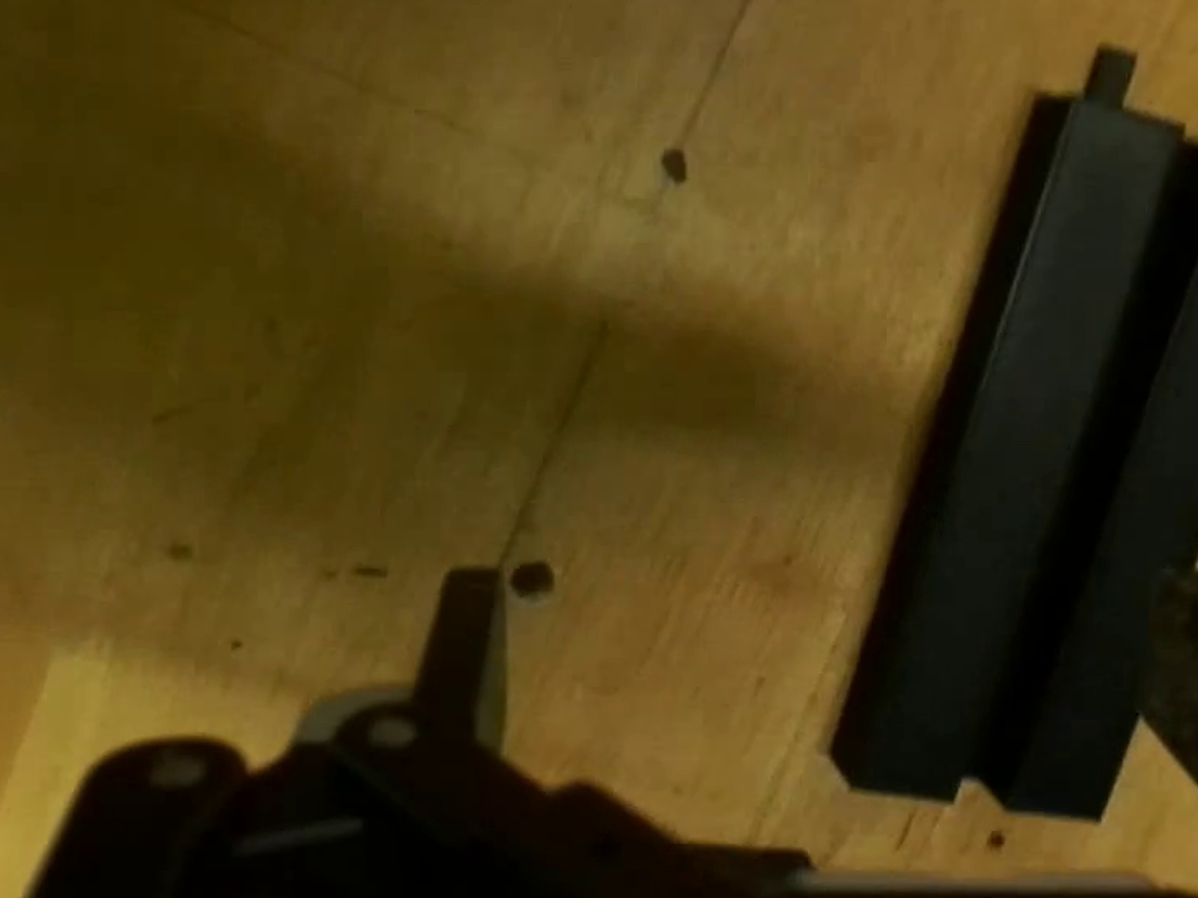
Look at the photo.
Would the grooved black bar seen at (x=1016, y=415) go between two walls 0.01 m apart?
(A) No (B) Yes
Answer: (A) No
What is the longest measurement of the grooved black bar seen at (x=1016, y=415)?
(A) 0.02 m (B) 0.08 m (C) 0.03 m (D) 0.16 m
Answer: (D) 0.16 m
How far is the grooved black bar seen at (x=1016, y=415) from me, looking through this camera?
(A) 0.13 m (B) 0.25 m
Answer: (B) 0.25 m
